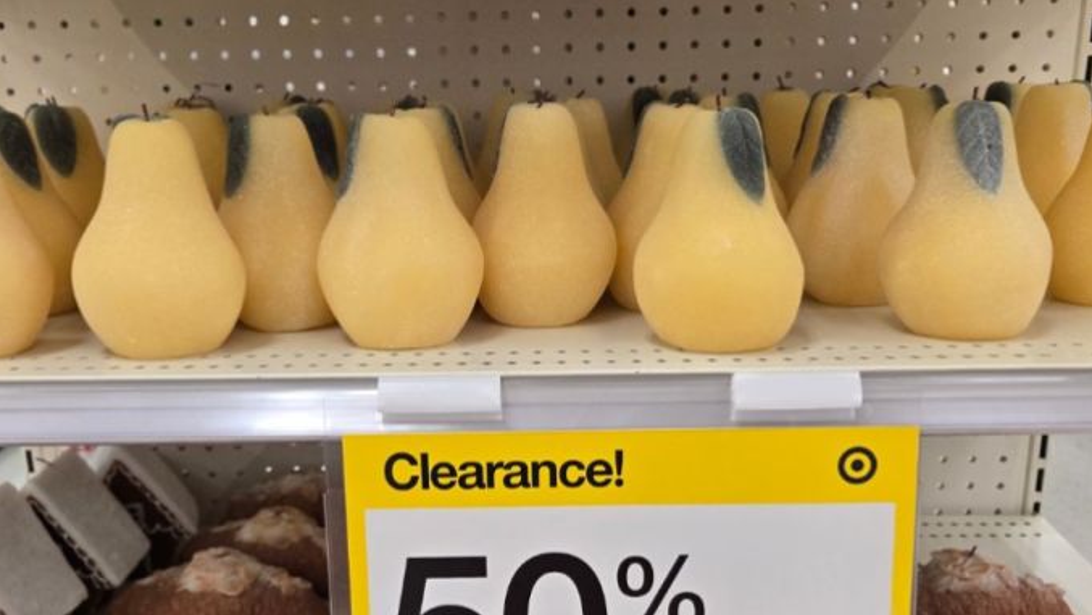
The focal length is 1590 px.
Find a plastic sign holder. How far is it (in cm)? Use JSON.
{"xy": [625, 598], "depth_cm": 77.3}
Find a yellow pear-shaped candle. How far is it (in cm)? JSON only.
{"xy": [157, 251], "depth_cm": 75.0}
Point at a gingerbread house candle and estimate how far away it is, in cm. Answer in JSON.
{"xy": [10, 565], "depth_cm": 94.0}
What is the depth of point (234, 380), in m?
0.730
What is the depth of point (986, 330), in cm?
75.4
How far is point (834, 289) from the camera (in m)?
0.824
